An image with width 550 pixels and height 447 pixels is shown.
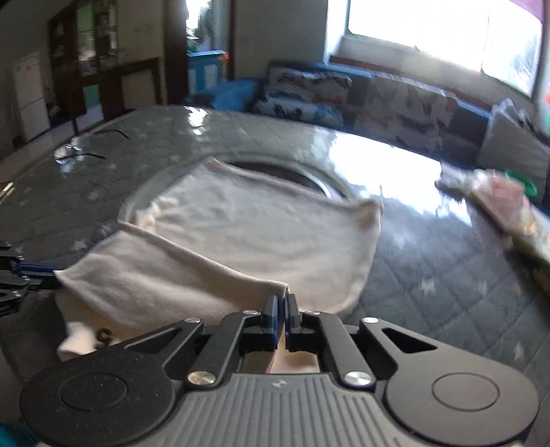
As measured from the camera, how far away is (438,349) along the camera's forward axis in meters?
0.058

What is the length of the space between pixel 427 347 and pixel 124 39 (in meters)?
3.450

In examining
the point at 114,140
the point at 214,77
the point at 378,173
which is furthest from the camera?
the point at 214,77

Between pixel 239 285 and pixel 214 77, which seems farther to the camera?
pixel 214 77

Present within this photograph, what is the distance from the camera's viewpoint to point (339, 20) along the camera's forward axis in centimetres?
178.2

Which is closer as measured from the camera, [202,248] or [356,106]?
[202,248]

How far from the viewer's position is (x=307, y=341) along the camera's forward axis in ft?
0.298

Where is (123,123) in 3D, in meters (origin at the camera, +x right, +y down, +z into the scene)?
(-0.432, -0.290, 0.633)

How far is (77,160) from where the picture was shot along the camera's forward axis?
45.8cm

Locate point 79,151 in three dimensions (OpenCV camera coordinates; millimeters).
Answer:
(-463, -177, 490)

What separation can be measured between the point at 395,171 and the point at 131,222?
0.437m

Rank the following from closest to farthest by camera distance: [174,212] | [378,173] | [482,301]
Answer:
[482,301], [174,212], [378,173]

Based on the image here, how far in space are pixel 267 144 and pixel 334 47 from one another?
78.56 inches

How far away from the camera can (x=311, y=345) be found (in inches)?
3.56

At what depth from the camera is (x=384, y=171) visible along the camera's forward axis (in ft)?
1.453

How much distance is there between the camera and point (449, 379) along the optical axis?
4.5 centimetres

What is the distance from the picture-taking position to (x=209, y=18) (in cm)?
305.5

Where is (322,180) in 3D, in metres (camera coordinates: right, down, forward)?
(0.073, -0.067, 0.403)

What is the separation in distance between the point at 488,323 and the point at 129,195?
0.496 metres

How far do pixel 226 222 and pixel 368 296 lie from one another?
179 millimetres

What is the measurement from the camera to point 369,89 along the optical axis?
1532mm

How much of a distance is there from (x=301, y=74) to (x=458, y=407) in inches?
76.48

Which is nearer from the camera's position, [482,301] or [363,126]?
[482,301]
